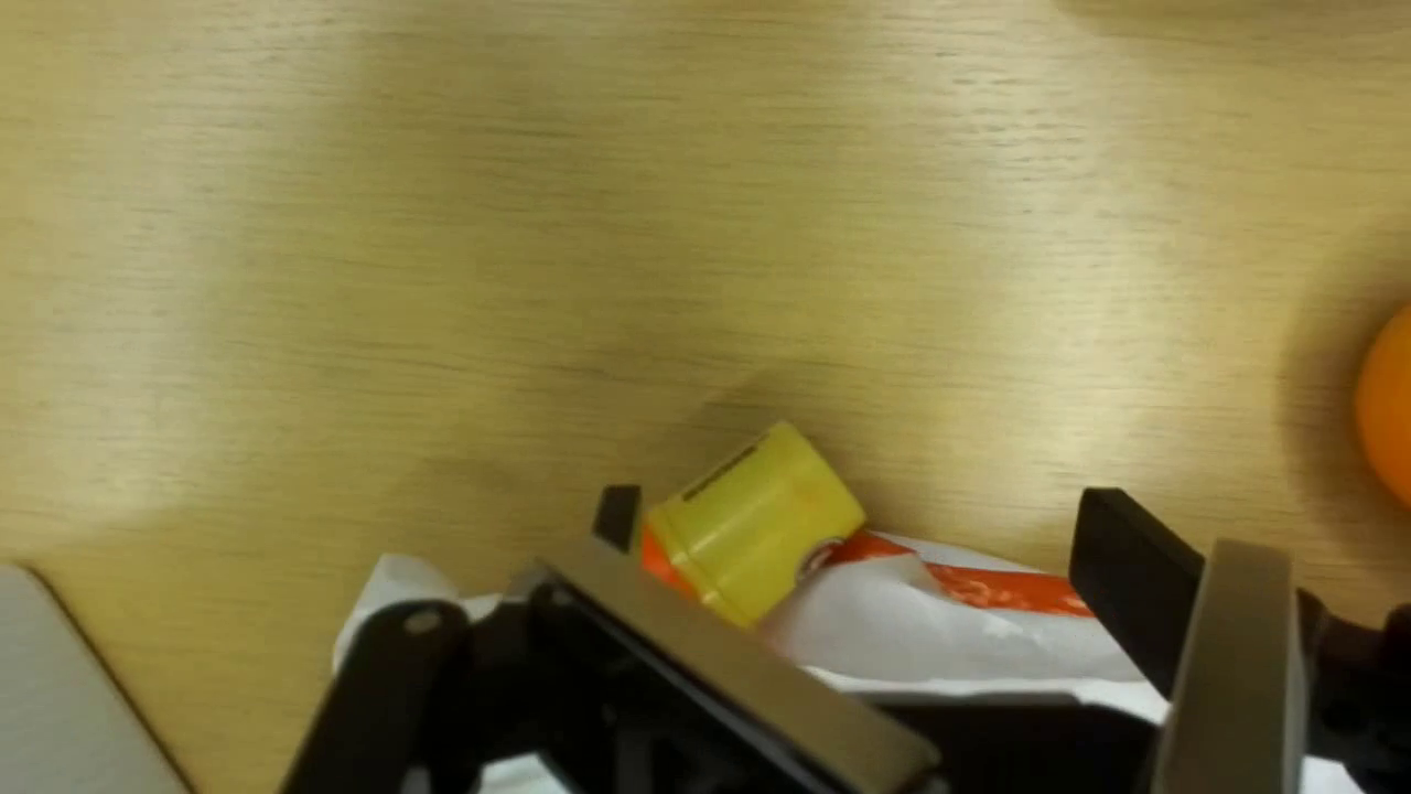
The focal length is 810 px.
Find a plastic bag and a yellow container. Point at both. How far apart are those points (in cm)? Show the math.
Plastic bag: pixel (958, 635), depth: about 20.8 cm
Yellow container: pixel (767, 524), depth: about 21.2 cm
Offset in the image plane: about 5.6 cm
Depth offset = 21.2 - 20.8 = 0.4 cm
Distance = sqrt(offset in the image plane^2 + depth offset^2) = sqrt(5.6^2 + 0.4^2) = 5.6 cm
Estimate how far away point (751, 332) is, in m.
0.247
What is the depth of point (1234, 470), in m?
0.238
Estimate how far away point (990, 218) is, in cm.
23.7
